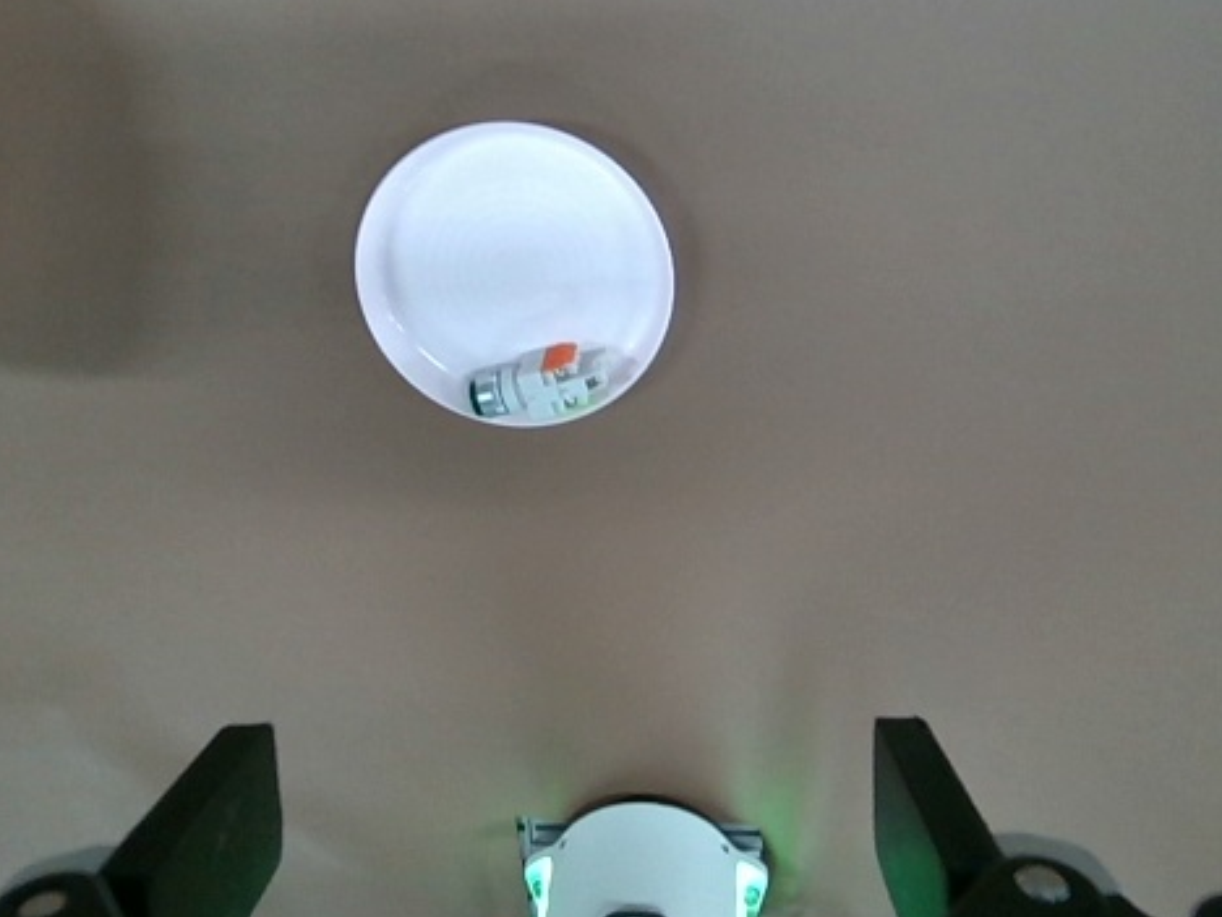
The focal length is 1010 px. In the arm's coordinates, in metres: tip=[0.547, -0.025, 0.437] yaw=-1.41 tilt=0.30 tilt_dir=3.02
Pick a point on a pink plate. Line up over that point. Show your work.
Pink plate: pixel (513, 257)
Where the gripper would land: (681, 164)
Error right in the picture ≈ -0.098 m
Error up in the picture ≈ -0.054 m
Picture right, in the arm's axes = (cos(yaw), sin(yaw)) = (cos(-1.41), sin(-1.41)) = (0.160, -0.987)
Picture up, in the arm's axes = (-sin(yaw), cos(yaw)) = (0.987, 0.160)
Move = error right × picture right + error up × picture up = -0.098 × (0.160, -0.987) + (-0.054) × (0.987, 0.160) = (-0.069, 0.088) m
New position = tip + move = (0.547, -0.025) + (-0.069, 0.088) = (0.478, 0.063) m
Distance to move = √((-0.069)² + 0.088²) = 0.112 m
Lined up before the move (within 0.02 m)? 0.112 ≥ 0.02, so no
